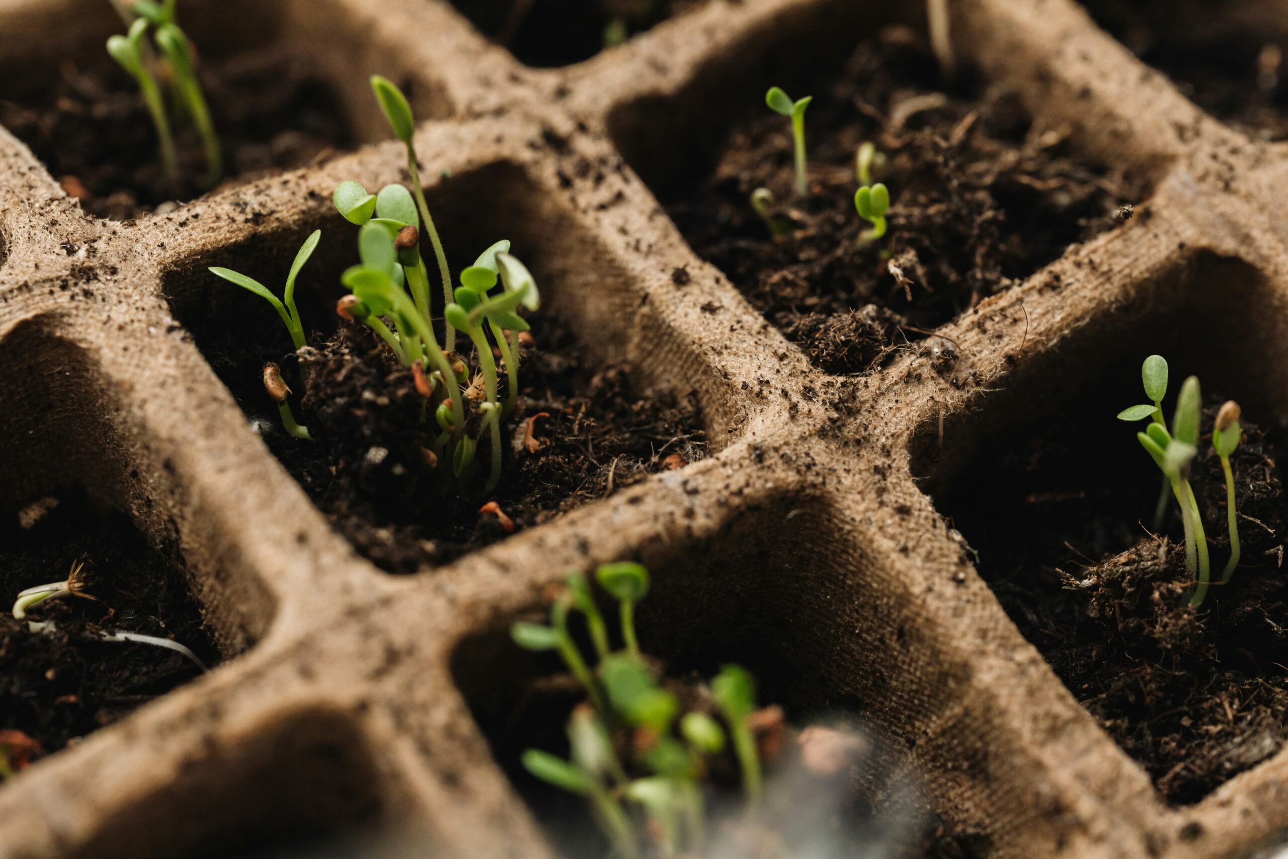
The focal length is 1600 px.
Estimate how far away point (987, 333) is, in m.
0.15
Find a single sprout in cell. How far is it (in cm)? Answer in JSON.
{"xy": [286, 295], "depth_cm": 13.9}
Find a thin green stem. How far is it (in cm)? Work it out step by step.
Location: (433, 238)
Opposite edges: (410, 143), (454, 349)
Size in pixels = √((454 - 410)² + (349 - 143)²) = 211 px
Physical size ≈ 1.9 cm
Distance from the camera = focal length × physical size / size in pixels = 1600 × 1.9 / 211 = 14.4 cm
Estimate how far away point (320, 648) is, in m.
0.12
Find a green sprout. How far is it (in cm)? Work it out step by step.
Location: (407, 137)
Opposite edges: (387, 77), (454, 348)
Size in pixels = √((454 - 387)² + (348 - 77)²) = 279 px
Physical size ≈ 2.4 cm
Distance from the camera = focal length × physical size / size in pixels = 1600 × 2.4 / 279 = 13.8 cm
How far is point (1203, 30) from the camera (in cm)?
19.6
